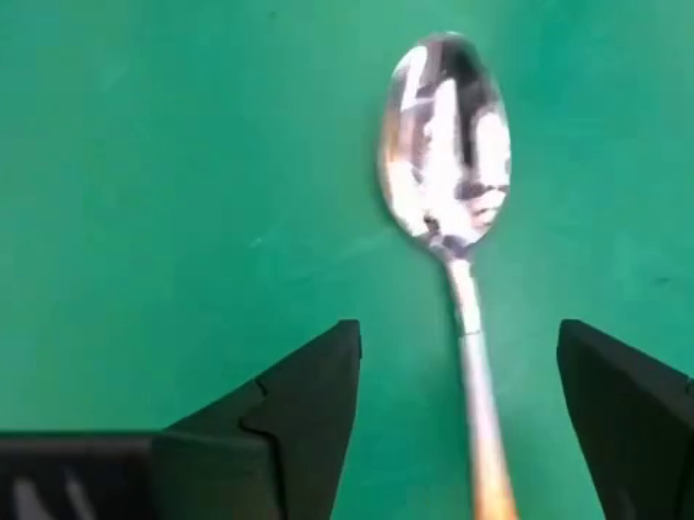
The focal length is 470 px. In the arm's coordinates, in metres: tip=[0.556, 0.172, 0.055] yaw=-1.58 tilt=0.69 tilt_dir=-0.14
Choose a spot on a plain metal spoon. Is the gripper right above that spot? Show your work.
Plain metal spoon: at (446, 129)
Where the gripper would land: (428, 365)
Error right in the picture ~ 0.001 m
Error up in the picture ~ 0.065 m
Picture right, in the arm's axes = (cos(yaw), sin(yaw)) = (cos(-1.58), sin(-1.58)) = (-0.009, -1.000)
Picture up, in the arm's axes = (-sin(yaw), cos(yaw)) = (1.000, -0.009)
Move = error right * picture right + error up * picture up = 0.001 * (-0.009, -1.000) + 0.065 * (1.000, -0.009) = (0.065, -0.002) m
Target = tip + move = (0.556, 0.172) + (0.065, -0.002) = (0.621, 0.170) m
Length of the move = sqrt(0.065**2 + (-0.002)**2) = 0.065 m
Lined up (within 0.02 m)? 0.065 >= 0.02, so no
